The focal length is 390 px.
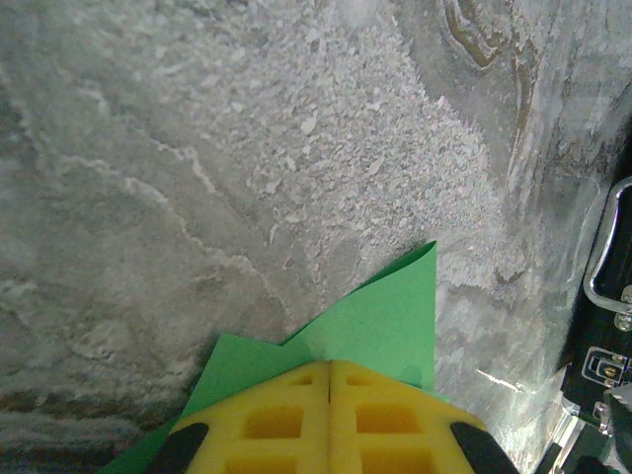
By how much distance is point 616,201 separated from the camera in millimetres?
296

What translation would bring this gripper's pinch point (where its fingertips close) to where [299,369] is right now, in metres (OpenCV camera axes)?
(-0.006, -0.006, -0.009)

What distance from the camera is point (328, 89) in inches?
2.88

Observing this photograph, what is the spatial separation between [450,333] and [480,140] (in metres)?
0.070

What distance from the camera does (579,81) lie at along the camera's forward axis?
18.1 centimetres

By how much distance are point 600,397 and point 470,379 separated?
208 mm

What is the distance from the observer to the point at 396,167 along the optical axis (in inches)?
3.73

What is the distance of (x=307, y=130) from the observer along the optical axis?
0.072 m

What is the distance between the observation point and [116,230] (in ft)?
0.173

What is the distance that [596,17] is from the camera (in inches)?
6.92

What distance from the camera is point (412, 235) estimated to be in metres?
0.108

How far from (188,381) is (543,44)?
6.30 inches

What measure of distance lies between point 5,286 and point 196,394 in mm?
35

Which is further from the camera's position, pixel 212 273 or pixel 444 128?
pixel 444 128

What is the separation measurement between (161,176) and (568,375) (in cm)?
37.9

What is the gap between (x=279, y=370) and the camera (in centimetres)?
8.1

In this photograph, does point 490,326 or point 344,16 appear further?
point 490,326

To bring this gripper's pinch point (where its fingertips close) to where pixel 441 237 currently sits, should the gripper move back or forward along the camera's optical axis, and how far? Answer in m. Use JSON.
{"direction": "forward", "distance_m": 0.027}

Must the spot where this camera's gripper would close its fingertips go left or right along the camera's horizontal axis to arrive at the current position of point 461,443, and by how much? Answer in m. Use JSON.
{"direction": "right", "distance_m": 0.020}

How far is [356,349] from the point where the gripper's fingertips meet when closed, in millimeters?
12

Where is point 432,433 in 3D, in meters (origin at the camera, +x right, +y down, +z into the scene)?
(0.017, 0.031, 0.060)

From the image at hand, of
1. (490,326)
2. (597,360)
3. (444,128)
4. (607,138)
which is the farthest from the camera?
(597,360)

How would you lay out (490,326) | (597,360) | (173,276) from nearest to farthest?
(173,276) < (490,326) < (597,360)

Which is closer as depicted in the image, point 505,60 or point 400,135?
point 400,135

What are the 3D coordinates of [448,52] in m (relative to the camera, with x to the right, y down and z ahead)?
(0.033, -0.047, 0.099)

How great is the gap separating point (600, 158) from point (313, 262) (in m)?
0.260

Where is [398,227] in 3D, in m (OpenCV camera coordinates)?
(0.020, -0.003, 0.102)
